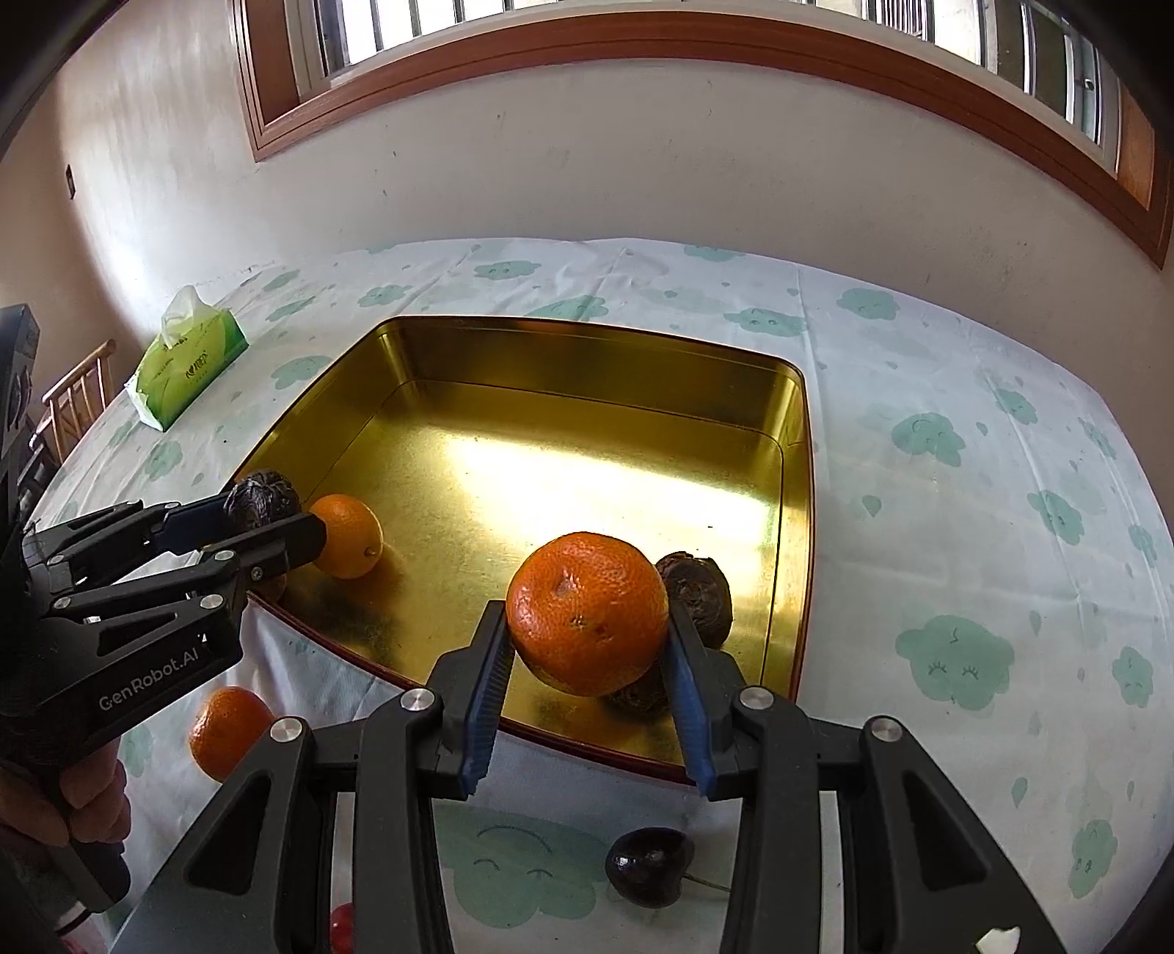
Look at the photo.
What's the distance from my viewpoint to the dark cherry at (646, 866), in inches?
3.8 in.
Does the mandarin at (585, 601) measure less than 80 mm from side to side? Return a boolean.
True
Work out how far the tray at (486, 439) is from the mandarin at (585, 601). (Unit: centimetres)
15.9 cm.
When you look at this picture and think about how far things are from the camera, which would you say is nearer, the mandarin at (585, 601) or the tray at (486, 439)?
The mandarin.
